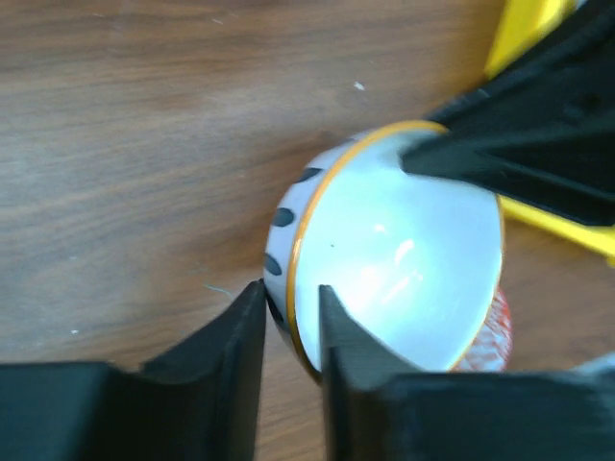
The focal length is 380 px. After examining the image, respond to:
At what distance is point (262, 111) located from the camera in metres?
0.256

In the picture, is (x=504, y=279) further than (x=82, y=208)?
Yes

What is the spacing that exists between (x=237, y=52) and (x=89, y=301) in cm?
18.8

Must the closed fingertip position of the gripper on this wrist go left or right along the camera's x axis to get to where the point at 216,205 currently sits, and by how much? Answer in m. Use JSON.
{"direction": "left", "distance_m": 0.057}

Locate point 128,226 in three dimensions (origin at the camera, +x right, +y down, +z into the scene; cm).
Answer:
(-11.8, -0.5, 23.8)

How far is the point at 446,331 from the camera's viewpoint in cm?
17.6

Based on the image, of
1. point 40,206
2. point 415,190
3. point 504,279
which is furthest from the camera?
point 504,279

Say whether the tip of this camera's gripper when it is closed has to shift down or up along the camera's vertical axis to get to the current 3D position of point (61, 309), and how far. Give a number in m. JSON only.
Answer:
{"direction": "down", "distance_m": 0.023}

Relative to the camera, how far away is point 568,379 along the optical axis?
3.4 centimetres

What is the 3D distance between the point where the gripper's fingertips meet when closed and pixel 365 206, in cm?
5.6

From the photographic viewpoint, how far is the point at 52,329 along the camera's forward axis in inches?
9.07

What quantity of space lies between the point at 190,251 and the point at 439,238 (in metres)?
0.159

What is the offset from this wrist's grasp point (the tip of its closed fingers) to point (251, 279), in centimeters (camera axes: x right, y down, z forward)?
(-3.6, 0.8, 11.6)

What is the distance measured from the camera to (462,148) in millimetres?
133

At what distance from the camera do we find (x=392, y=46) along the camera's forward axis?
27.9cm

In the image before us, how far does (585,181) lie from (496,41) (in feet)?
0.778

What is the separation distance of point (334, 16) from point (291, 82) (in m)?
0.058

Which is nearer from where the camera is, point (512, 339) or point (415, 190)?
point (415, 190)

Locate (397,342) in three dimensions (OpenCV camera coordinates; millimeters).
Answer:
(39, 51, 174)

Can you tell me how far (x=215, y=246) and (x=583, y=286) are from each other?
13.59 inches

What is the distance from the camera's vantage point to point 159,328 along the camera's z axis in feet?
0.816

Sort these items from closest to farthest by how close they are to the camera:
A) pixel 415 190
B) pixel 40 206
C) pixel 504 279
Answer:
1. pixel 415 190
2. pixel 40 206
3. pixel 504 279

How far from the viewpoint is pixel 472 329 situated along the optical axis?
0.175 metres

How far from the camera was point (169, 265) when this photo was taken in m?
0.247

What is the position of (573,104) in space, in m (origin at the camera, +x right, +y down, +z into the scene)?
(0.066, -0.033, 0.094)

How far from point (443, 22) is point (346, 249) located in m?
0.223

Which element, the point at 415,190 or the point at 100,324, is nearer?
the point at 415,190
